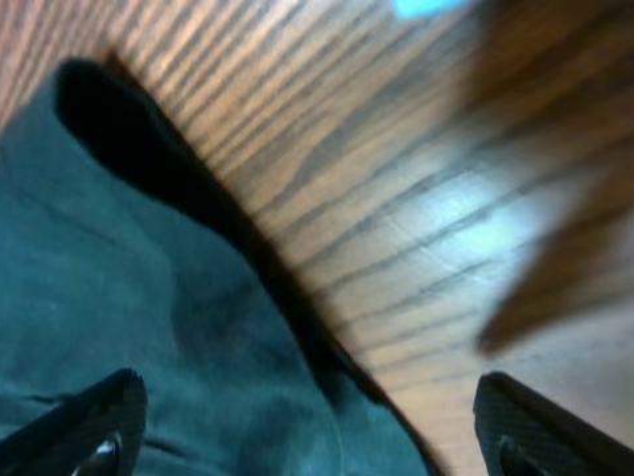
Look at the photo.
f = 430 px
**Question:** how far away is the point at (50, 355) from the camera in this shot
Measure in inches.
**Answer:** 5.8 inches

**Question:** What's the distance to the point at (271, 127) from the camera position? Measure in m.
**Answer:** 0.076 meters

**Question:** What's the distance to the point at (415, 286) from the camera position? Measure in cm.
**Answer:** 9.3 centimeters

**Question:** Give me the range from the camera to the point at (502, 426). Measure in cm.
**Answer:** 8.3 centimeters

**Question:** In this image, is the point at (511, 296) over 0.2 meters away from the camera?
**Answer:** no

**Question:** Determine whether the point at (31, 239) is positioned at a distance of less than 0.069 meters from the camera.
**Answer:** no

